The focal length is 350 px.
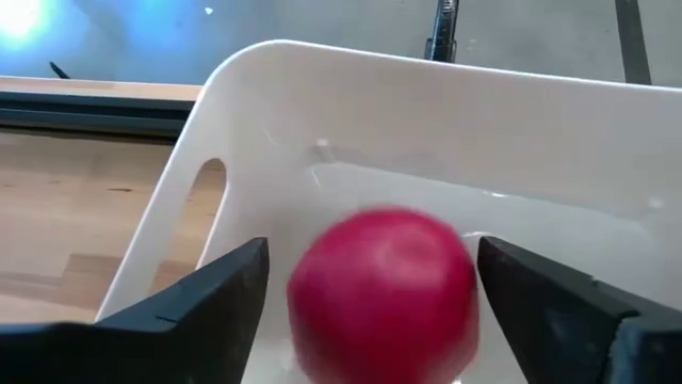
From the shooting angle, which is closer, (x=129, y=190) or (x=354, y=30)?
(x=129, y=190)

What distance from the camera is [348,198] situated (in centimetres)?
16.0

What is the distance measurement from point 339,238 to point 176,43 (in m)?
1.603

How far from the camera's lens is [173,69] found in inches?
53.30

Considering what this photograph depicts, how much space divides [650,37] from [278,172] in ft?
5.173

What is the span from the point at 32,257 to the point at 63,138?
0.253 ft

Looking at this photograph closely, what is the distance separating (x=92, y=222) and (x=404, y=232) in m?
0.189

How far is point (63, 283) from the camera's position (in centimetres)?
18.6

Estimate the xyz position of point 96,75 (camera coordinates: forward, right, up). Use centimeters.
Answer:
(142.4, -104.3, 49.0)

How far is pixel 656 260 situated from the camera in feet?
0.448

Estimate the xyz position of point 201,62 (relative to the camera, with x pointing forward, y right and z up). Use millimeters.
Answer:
(1349, -570, 512)

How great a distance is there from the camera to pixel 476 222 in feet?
0.513

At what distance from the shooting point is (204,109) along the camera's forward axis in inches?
4.46

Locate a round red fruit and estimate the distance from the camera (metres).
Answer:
(385, 293), 0.095 metres

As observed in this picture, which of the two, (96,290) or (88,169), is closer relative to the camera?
(96,290)

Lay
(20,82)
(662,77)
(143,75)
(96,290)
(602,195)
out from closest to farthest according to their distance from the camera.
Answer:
(602,195) < (96,290) < (20,82) < (662,77) < (143,75)

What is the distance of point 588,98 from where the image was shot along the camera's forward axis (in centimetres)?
10.2

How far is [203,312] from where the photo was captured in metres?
0.066
